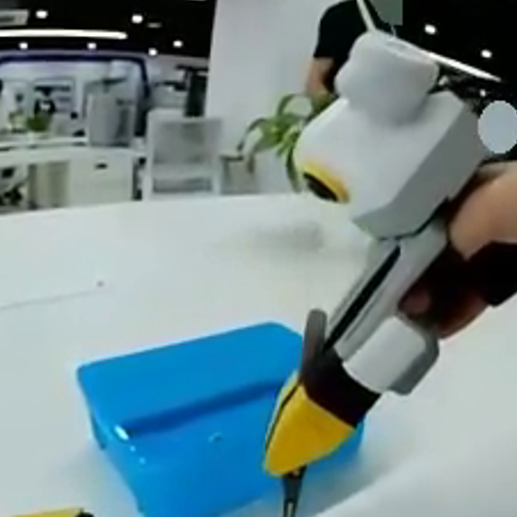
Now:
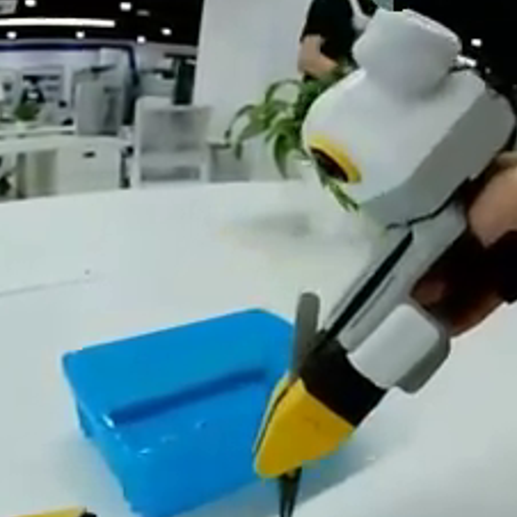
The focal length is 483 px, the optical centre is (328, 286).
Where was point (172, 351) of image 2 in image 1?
[186, 364]
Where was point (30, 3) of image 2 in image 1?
[42, 14]
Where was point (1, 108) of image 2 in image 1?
[13, 119]
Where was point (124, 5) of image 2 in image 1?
[136, 17]
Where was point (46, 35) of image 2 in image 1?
[58, 46]
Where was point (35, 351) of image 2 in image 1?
[47, 363]
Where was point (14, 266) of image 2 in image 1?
[27, 277]
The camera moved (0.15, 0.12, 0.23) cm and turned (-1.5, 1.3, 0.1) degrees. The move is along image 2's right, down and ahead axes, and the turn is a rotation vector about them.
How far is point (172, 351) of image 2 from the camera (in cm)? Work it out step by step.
Match in image 1: (186, 364)
Lens distortion: too large to triangulate
Depth by eye ~ 32.8 cm
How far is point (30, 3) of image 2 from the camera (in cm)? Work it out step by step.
Match in image 1: (42, 14)
Lens distortion: too large to triangulate
Depth by eye ~ 388.6 cm
